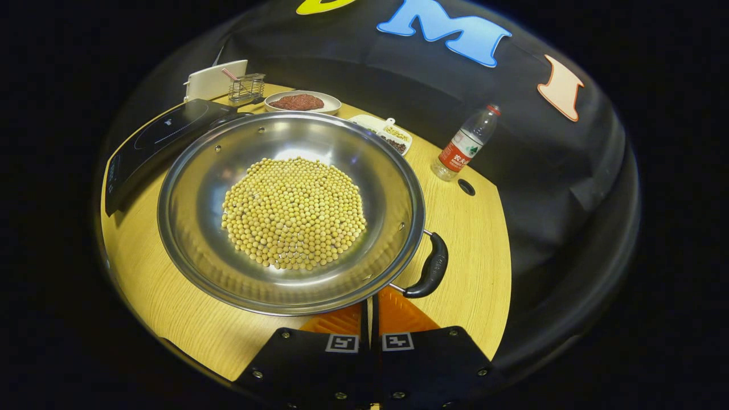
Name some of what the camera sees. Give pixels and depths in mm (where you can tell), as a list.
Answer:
- induction cooktop (165, 134)
- bottle (464, 146): 299 mm
- pot (290, 210)
- plate (330, 104): 433 mm
- divided dish (390, 137)
- counter (467, 239): 274 mm

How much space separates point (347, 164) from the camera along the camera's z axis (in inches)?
8.91

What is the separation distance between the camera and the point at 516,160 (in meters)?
0.38

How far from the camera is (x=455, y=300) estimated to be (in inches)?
7.58

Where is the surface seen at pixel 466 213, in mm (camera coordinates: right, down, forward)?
(198, 10, 320)

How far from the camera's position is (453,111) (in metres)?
0.39

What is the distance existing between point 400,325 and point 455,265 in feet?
0.62

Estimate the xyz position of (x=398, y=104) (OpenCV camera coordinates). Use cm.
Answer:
(9.5, -34.2, 43.8)

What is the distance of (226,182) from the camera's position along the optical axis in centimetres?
16.3

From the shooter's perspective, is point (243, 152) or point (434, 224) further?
point (434, 224)

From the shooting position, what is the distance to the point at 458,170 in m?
0.35

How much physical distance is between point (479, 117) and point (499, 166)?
0.26m

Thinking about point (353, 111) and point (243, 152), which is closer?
point (243, 152)

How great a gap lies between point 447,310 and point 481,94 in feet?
1.79

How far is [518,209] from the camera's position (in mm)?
460

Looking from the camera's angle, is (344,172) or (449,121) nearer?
(344,172)

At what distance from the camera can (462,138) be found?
29.7cm

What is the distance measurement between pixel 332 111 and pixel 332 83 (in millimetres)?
207
